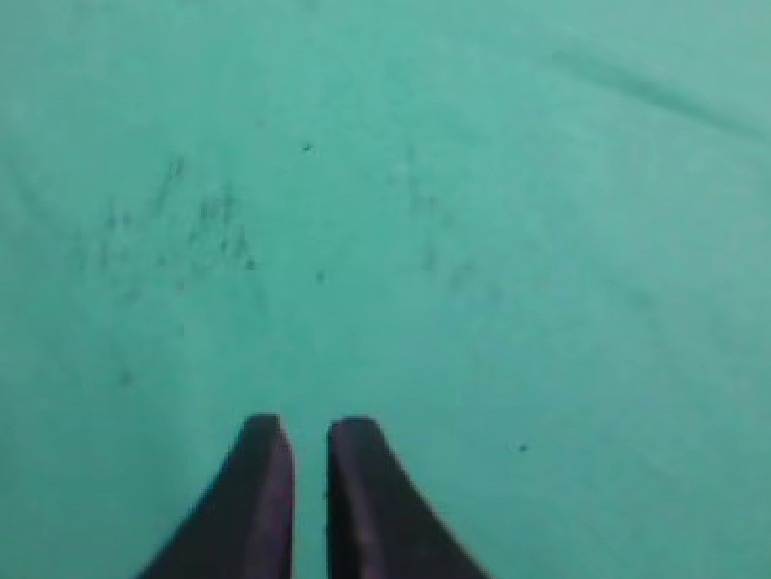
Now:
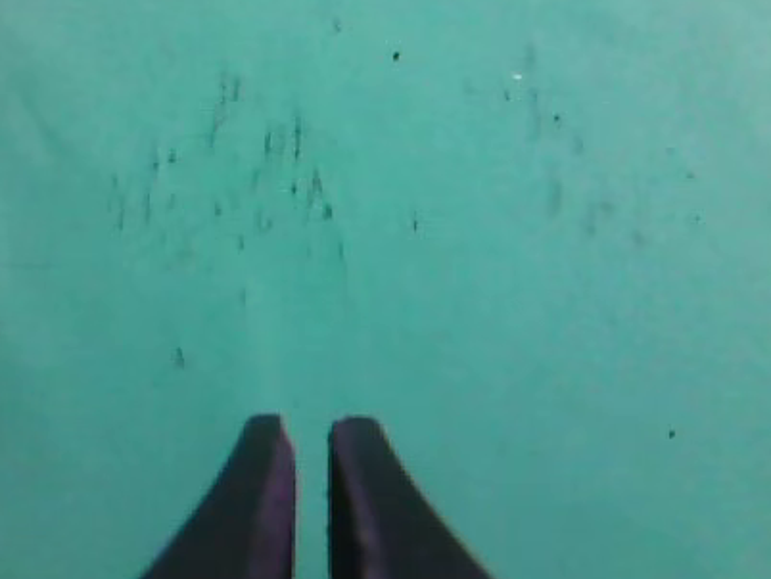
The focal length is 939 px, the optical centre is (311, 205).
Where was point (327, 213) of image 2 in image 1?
[250, 266]
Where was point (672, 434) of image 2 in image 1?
[523, 448]
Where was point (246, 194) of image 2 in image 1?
[185, 249]
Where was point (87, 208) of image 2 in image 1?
[53, 257]
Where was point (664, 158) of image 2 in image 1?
[513, 231]
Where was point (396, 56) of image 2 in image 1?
[306, 148]
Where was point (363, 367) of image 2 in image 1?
[275, 390]
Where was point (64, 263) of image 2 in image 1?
[31, 301]
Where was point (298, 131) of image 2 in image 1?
[229, 201]
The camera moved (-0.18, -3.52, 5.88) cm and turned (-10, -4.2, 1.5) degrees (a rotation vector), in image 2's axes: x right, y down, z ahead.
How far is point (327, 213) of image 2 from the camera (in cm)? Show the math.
In image 1: (250, 266)
Lens distortion: small
Corrected for the turn = (250, 266) rotated by (10, 4.2, -1.5) degrees = (318, 102)
Disparity in y = 102 − 213 = -111 px
Pixels from centre = 102 − 205 = -103 px
Depth = (focal length × move down − pixels from centre × move ahead) ÷ disparity = (939 × (-3.52) − (-103) × 5.88) ÷ (-111) = (-3305.28 − (-605.64)) ÷ (-111) = -2699.64 ÷ (-111) = 24.3 cm
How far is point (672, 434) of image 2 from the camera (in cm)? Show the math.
In image 1: (523, 448)
Lens distortion: small
Corrected for the turn = (523, 448) rotated by (10, 4.2, -1.5) degrees = (594, 276)
Disparity in y = 276 − 434 = -158 px
Pixels from centre = 276 − 205 = 71 px
Depth = (focal length × move down − pixels from centre × move ahead) ÷ disparity = (939 × (-3.52) − 71 × 5.88) ÷ (-158) = (-3305.28 − 417.48) ÷ (-158) = -3722.76 ÷ (-158) = 23.6 cm
